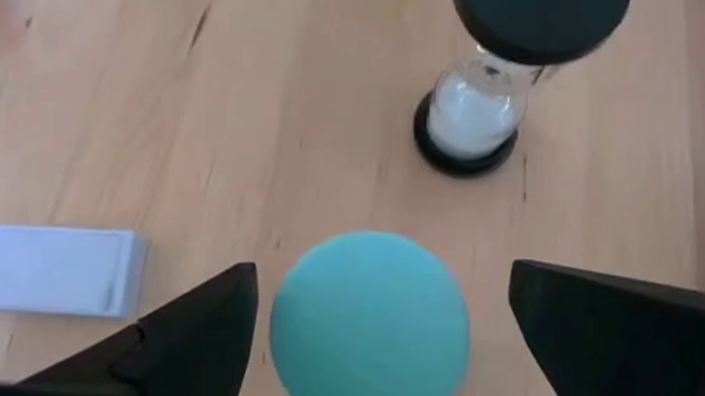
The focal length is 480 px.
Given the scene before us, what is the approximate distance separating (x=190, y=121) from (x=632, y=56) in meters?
0.21

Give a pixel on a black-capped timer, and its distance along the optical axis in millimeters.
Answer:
(523, 41), 123 millimeters

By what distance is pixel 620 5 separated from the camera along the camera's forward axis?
0.13 meters

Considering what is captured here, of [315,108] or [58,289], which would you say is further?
[315,108]

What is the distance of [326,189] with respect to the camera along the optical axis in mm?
215

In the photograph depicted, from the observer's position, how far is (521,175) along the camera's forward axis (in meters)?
0.22

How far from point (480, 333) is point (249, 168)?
123mm

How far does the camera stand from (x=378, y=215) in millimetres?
211

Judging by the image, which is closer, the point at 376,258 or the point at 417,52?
the point at 376,258

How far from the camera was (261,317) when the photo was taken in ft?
0.65

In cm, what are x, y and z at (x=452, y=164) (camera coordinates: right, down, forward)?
(4.4, -1.5, 21.4)

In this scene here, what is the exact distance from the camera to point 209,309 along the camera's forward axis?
0.08 metres

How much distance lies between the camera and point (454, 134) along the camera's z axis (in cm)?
20.0

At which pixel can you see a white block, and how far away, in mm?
(58, 270), 189 mm

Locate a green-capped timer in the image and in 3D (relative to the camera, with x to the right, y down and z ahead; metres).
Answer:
[370,330], at (0.004, 0.028, 0.102)

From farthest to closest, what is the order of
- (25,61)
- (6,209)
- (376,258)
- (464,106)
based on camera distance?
(25,61) → (6,209) → (464,106) → (376,258)

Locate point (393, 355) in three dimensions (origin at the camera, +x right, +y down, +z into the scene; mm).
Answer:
(9, 33, 101)

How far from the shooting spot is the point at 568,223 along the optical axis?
0.21 m

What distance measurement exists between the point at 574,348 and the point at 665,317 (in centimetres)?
2.0

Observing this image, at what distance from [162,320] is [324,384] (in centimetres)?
4.0
